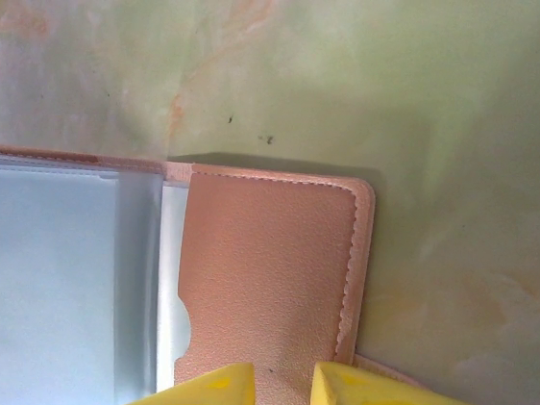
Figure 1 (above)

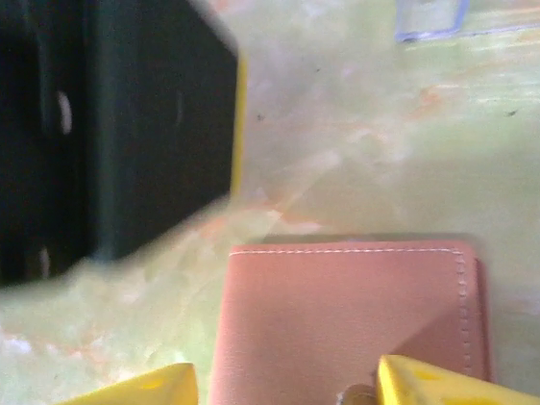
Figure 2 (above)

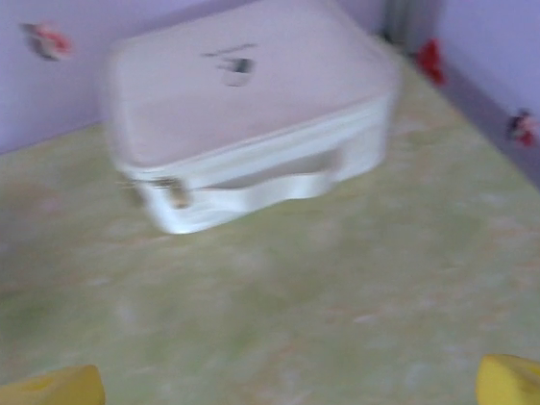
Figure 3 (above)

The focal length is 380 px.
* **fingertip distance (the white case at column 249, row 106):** 273 millimetres
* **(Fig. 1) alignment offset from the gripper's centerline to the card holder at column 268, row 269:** left: 5 millimetres and up: 20 millimetres
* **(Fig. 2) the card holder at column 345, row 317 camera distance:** 109 millimetres
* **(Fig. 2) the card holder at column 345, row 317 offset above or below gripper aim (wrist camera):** up: 4 millimetres
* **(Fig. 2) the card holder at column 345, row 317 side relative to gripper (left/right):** right
